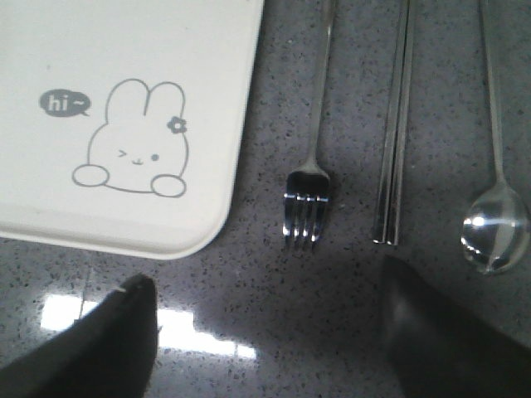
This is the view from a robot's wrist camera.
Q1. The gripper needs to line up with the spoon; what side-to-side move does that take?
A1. 12.5 centimetres right, approximately.

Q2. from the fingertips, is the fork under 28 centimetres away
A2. yep

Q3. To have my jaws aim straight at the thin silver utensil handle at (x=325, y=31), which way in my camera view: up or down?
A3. Up, in the image.

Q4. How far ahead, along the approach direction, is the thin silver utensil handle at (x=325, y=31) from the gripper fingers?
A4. Estimated 18.0 centimetres.

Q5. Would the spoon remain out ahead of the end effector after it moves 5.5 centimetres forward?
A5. yep

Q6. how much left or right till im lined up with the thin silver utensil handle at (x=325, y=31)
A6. Just about 3.5 centimetres right.

